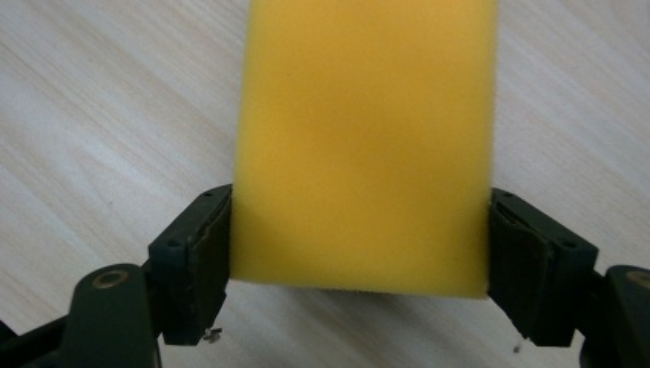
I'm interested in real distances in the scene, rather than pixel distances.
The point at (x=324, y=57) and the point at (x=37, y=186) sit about 4.8 in from each other.
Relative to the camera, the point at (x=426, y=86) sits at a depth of 3.4 in.
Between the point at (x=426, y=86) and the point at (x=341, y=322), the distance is 3.4 in.
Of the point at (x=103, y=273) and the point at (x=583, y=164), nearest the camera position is the point at (x=103, y=273).
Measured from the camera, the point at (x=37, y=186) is 5.0 in away.
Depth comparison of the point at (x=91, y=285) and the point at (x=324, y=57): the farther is the point at (x=324, y=57).
